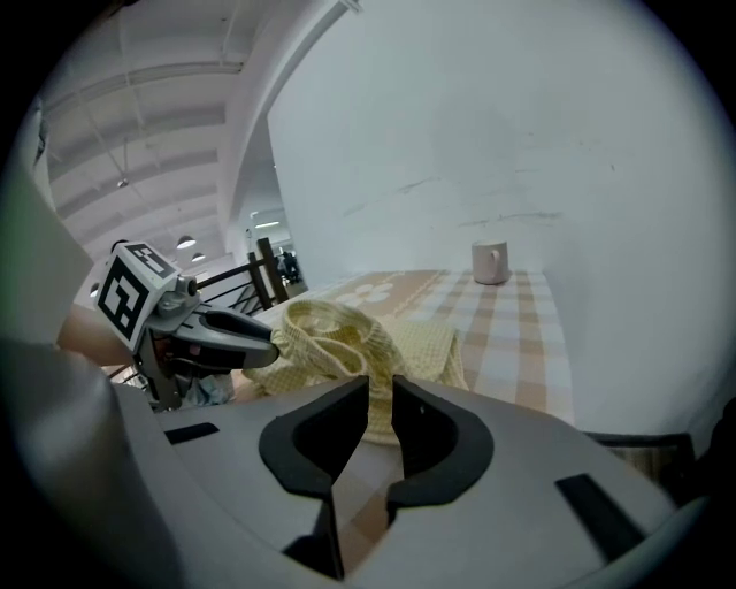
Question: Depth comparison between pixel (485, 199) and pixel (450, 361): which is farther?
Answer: pixel (485, 199)

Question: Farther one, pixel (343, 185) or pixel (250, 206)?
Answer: pixel (250, 206)

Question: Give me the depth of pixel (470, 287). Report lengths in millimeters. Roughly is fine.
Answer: 348 mm

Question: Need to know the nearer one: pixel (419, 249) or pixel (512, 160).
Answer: pixel (512, 160)

